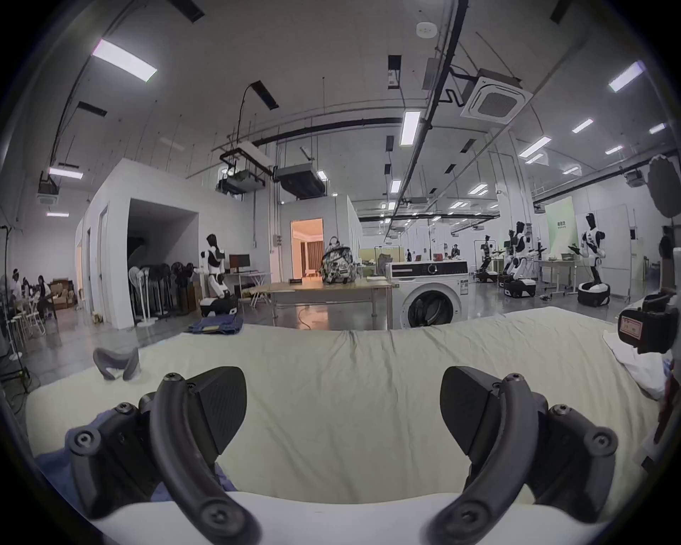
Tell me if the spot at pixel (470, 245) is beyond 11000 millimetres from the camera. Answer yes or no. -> no
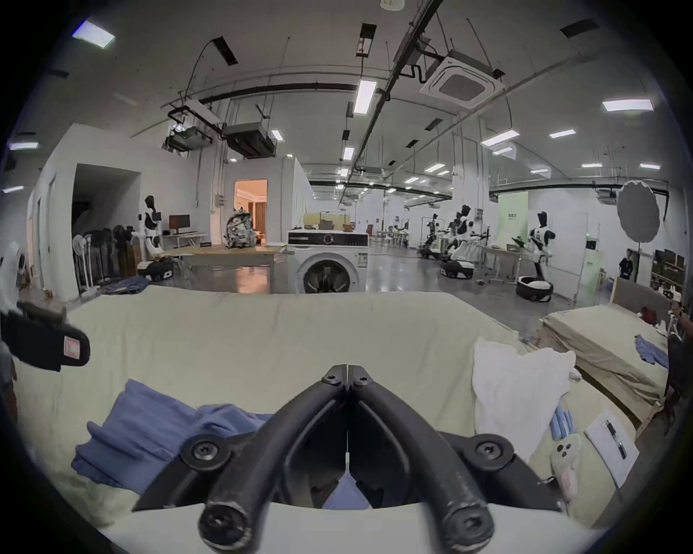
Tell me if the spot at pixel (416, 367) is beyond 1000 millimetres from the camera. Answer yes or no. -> no
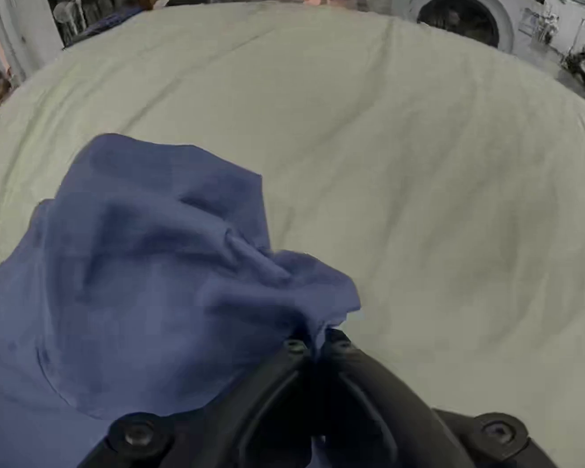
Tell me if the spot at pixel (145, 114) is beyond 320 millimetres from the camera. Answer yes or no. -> no
